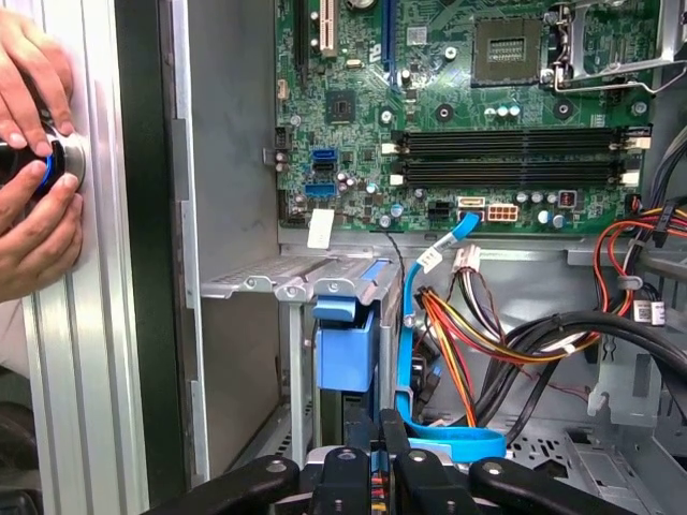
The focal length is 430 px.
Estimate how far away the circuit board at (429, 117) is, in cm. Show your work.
True span ≈ 24.8 cm
Edge pixels: (277, 117), (648, 117)
Span in the image = 648 − 277 = 371 px
Depth = focal length × true span ÷ span in the image = 430 × 24.8 ÷ 371 = 28.7 cm
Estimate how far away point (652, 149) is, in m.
0.27
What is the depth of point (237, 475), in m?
0.10
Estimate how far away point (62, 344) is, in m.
0.41
